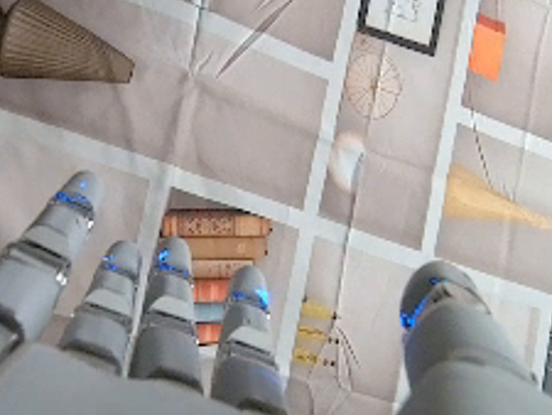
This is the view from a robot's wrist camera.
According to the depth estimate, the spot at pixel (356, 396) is 56.2 centimetres from the camera.
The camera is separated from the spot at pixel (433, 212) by 62.0 centimetres.
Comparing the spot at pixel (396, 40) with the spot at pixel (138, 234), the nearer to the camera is the spot at pixel (138, 234).
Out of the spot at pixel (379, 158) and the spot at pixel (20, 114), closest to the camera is the spot at pixel (20, 114).
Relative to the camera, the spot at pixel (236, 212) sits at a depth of 53.7 centimetres.
